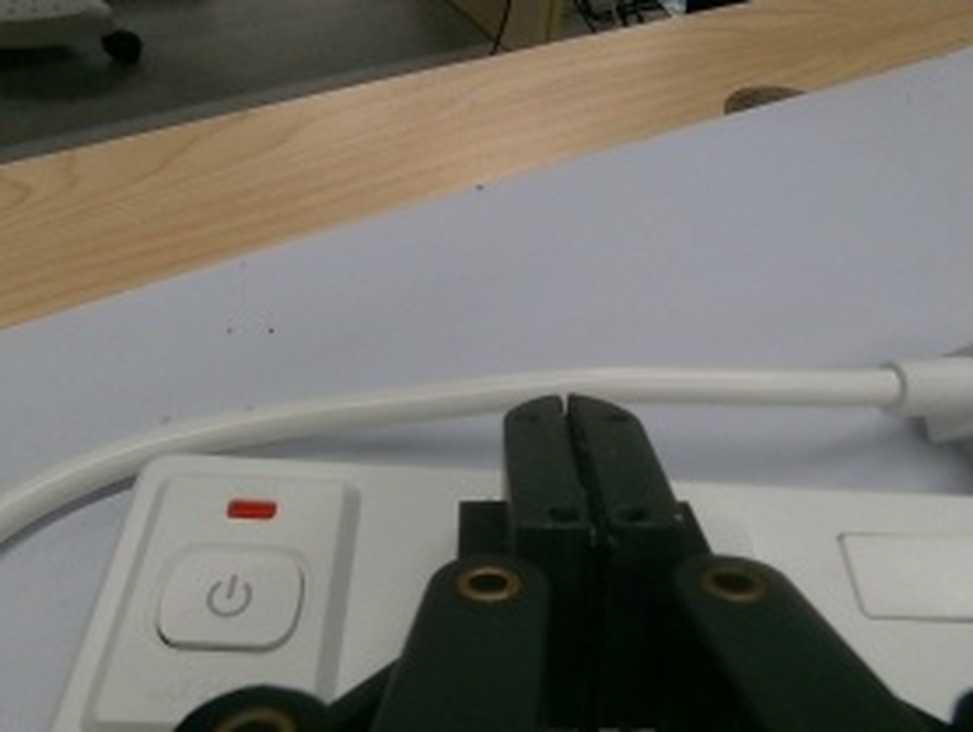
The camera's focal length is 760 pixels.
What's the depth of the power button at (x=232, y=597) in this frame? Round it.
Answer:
Roughly 10 centimeters from the viewpoint.
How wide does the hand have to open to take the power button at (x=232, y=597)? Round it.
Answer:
Just about 2 centimeters.
